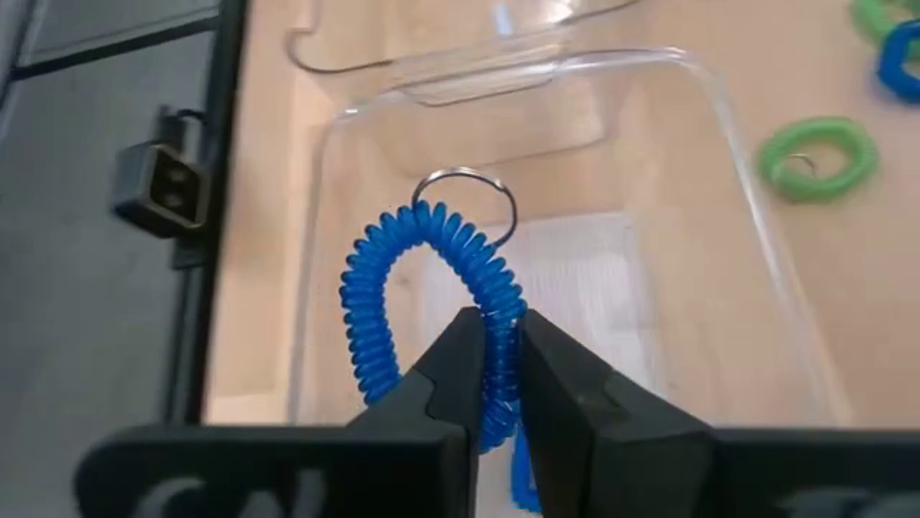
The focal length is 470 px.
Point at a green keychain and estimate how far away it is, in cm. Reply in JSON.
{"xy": [838, 131], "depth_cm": 24.9}
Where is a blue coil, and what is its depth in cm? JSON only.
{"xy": [420, 225], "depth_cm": 10.6}
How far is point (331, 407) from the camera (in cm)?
25.5
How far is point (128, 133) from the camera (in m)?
1.511
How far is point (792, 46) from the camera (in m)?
0.274
